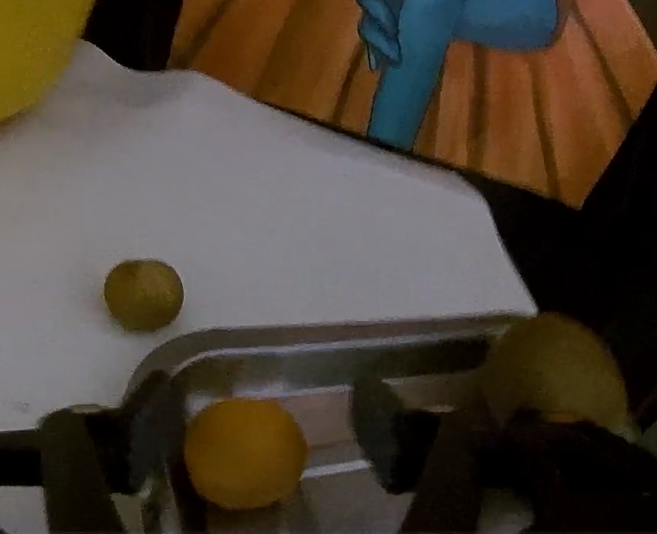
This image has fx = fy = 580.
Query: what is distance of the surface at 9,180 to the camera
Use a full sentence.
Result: The surface at 9,180 lies at roughly 23.6 cm from the camera.
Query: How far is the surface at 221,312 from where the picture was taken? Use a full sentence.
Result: The estimated depth of the surface at 221,312 from the camera is 22.9 cm.
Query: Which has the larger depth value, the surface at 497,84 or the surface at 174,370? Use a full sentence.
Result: Depth comparison of the surface at 497,84 and the surface at 174,370: the farther is the surface at 497,84.
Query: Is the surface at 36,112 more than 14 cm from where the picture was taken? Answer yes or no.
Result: yes
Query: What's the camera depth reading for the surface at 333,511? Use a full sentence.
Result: The z-distance from the camera to the surface at 333,511 is 17.4 cm.
